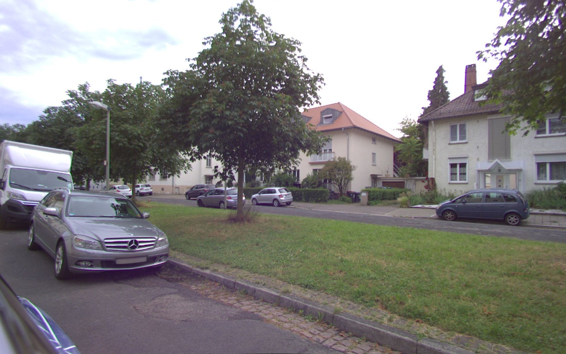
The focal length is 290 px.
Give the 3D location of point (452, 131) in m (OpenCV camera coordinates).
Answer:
(13.48, -3.35, 22.77)

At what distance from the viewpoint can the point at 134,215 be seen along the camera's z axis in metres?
6.54

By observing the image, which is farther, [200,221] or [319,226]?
[200,221]

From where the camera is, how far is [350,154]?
92.9 feet

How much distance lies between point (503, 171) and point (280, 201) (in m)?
15.8

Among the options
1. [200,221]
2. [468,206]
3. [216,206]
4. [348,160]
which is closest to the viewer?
[200,221]

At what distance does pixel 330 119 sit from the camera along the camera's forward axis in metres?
33.0

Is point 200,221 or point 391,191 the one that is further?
point 391,191

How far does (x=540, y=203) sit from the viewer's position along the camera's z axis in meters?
17.6

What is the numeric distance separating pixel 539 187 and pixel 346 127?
14.8 m

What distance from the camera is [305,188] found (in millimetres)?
30058

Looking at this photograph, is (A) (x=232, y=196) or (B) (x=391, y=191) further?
(B) (x=391, y=191)

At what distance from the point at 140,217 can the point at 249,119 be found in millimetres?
3802

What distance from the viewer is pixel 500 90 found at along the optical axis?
5925 mm

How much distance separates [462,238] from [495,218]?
22.9 ft

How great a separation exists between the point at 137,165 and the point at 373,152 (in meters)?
24.3

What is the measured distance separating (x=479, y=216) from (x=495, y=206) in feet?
2.74

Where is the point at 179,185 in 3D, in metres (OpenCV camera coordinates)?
(-14.50, 1.30, 43.07)

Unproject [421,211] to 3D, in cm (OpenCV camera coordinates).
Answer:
(949, 229, 1958)

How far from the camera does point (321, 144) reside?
35.3 ft

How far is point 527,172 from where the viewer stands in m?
19.6

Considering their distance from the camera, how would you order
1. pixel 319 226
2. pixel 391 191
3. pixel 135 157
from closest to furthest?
pixel 319 226, pixel 135 157, pixel 391 191

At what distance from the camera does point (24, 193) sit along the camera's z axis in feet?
30.8
